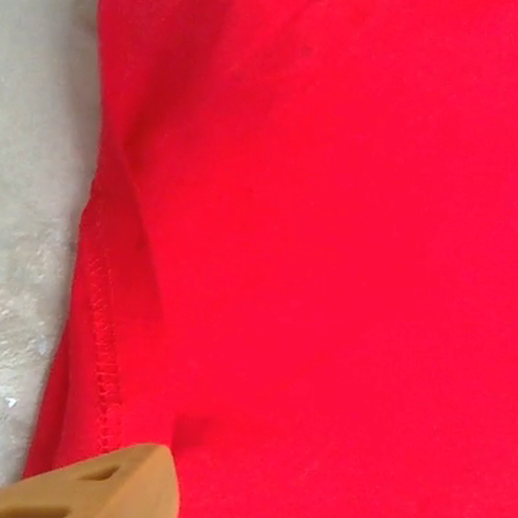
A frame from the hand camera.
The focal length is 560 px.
Please report the left/right offset of the red fabric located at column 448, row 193 from the gripper. In centimeters, please. Tell me briefly.
Answer: About 4.5cm right, I think.
Along the gripper's pointing direction, how far is the fingertip plane from the red fabric, in centimeters? Tell me briefly.
Answer: About 16.6cm along the axis.
